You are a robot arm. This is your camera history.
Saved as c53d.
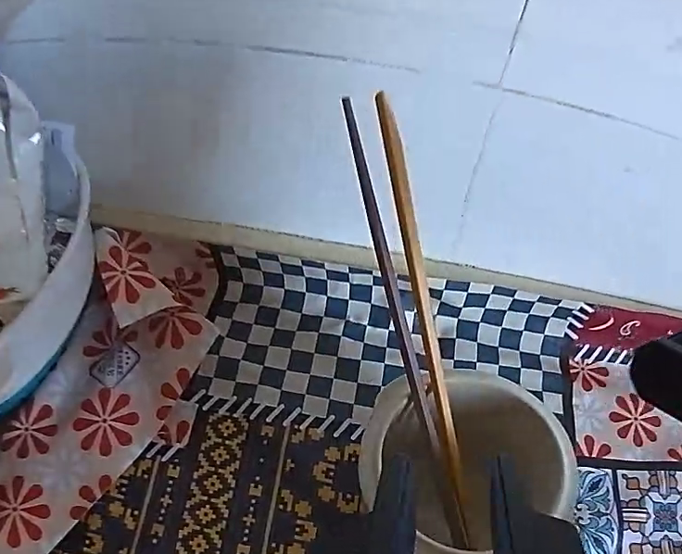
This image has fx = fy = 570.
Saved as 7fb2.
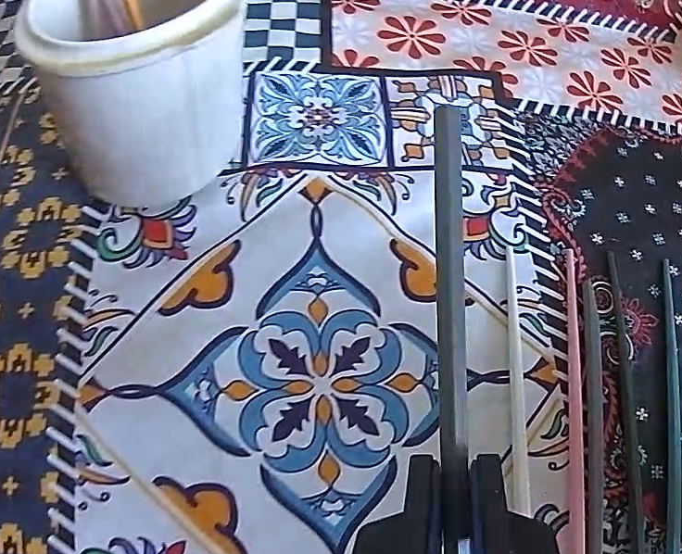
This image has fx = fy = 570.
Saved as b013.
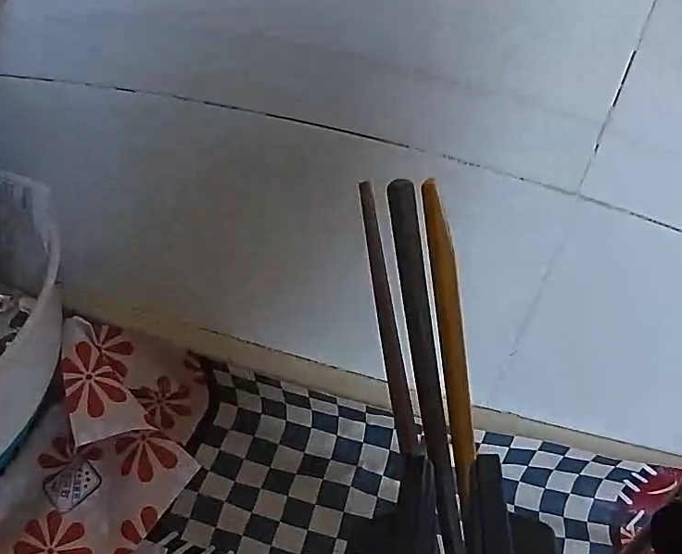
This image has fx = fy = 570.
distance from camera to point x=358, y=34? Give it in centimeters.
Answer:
19.4
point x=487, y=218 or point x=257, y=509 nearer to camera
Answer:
point x=487, y=218
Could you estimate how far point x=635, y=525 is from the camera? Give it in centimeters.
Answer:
26.9
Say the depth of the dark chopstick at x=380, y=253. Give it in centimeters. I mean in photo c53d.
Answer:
24.6
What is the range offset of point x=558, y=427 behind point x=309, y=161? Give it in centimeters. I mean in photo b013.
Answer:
3.9
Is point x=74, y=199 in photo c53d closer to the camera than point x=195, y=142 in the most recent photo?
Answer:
no
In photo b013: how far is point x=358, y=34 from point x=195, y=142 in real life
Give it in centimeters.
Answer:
8.7
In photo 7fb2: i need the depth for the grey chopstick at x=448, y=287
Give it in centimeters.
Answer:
13.3
